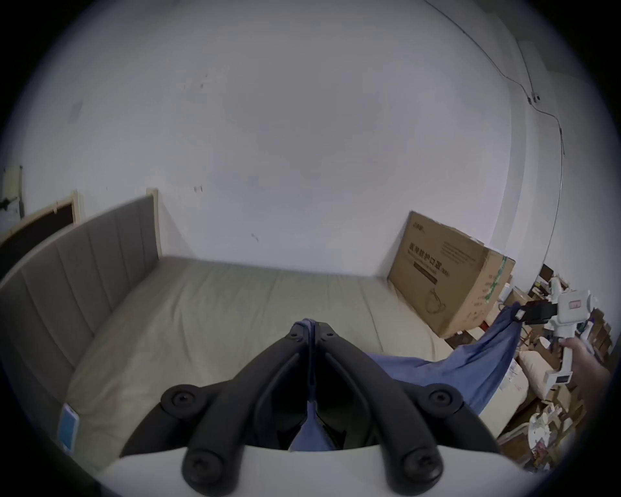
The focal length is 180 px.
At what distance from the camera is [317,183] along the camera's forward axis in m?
0.910

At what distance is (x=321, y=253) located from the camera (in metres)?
1.078

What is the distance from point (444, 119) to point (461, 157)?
1.040ft

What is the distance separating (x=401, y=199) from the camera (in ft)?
3.397

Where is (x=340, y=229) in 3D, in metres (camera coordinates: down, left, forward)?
(-0.113, -0.169, 1.040)

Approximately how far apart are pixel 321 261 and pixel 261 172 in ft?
1.973

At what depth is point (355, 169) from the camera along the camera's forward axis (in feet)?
2.995

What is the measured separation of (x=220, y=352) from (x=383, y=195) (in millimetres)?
1096

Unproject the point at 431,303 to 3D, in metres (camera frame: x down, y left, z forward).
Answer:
(0.293, -0.648, 0.826)

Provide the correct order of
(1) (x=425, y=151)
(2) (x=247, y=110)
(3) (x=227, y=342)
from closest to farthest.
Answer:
(3) (x=227, y=342) < (2) (x=247, y=110) < (1) (x=425, y=151)

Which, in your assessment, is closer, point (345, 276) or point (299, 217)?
point (299, 217)

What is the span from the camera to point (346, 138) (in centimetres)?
83.2

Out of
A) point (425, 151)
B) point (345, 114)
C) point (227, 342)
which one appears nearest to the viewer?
point (227, 342)

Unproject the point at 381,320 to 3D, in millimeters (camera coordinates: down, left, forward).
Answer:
(339, -336, 790)

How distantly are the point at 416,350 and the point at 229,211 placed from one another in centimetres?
110.2

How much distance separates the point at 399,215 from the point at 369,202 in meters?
0.245

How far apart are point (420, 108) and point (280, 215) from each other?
111.6 cm

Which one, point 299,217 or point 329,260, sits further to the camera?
point 329,260

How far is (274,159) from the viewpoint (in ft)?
2.687

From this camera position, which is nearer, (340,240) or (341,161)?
(341,161)

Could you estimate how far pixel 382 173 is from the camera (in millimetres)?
946

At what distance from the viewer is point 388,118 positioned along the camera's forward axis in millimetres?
810

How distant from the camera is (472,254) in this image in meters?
0.628
